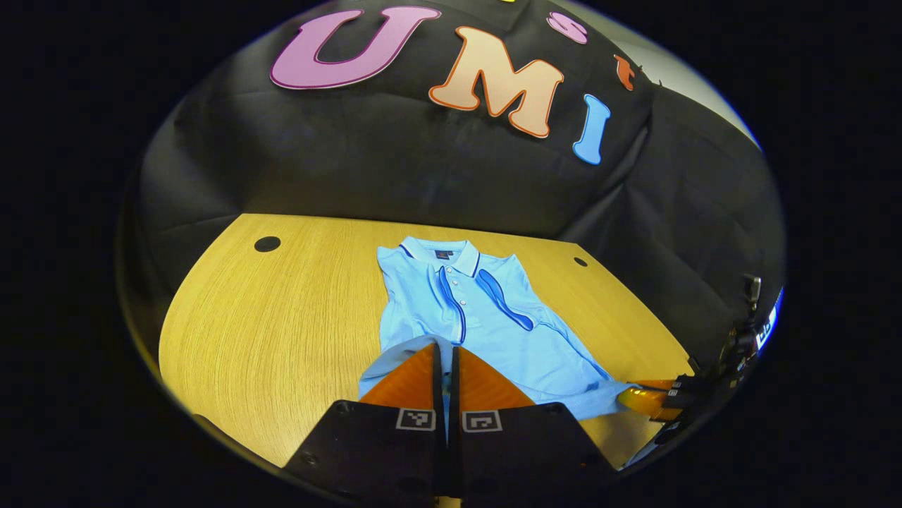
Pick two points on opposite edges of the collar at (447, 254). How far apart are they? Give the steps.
Real size: about 15.1 cm
Edges: (399, 246), (478, 260)
Size in the image = sqrt((478 - 399)^2 + (260 - 246)^2) = 80 px
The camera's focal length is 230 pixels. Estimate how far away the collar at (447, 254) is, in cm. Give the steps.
Depth = focal length * real size / size in the image = 230 * 15.1 / 80 = 43.4 cm
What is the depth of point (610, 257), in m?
0.833
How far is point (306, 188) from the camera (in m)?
0.375
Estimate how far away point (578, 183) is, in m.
0.591
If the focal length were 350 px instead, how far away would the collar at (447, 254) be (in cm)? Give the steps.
Depth = focal length * real size / size in the image = 350 * 15.1 / 80 = 66.1 cm
